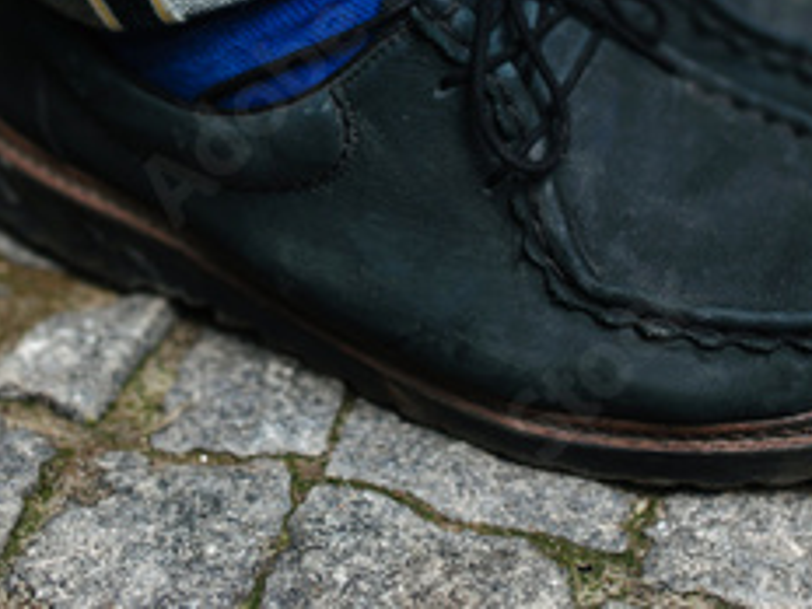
At what distance from the camera does the shoe sole at (488, 425) appear?
Answer:
~61.5 centimeters
At what distance from the camera does the gray stone block at (477, 481) appear?
Answer:
~61.5 centimeters
At what distance from the camera does pixel (274, 127) appear?
Answer:
~61.6 centimeters
At what distance from the camera does the moccasin shoe at (519, 225) appear?
Answer:
~60.6 centimeters
